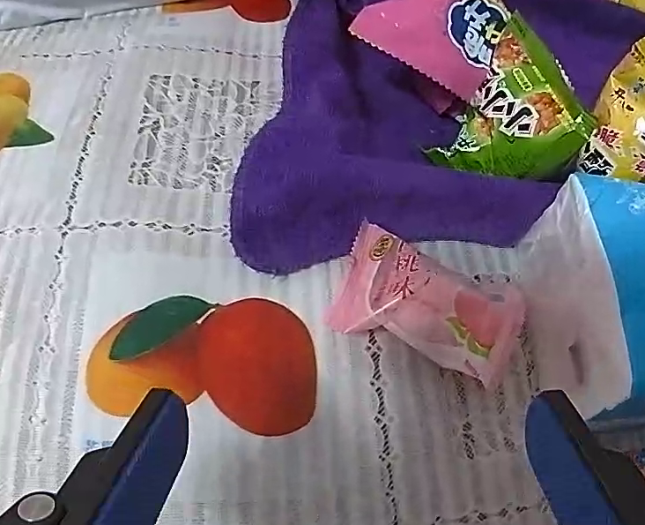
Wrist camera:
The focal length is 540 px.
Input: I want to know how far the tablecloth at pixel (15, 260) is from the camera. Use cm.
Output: Looks like 19.7 centimetres.
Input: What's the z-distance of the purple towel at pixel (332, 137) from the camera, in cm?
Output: I'd say 20.0 centimetres.
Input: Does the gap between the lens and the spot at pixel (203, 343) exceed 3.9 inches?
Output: yep
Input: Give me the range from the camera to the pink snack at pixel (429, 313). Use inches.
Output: Around 7.2 inches.
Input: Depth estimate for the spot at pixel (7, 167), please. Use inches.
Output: I'd say 8.7 inches.
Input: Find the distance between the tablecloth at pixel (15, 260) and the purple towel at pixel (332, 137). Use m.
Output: Close to 0.138 metres.
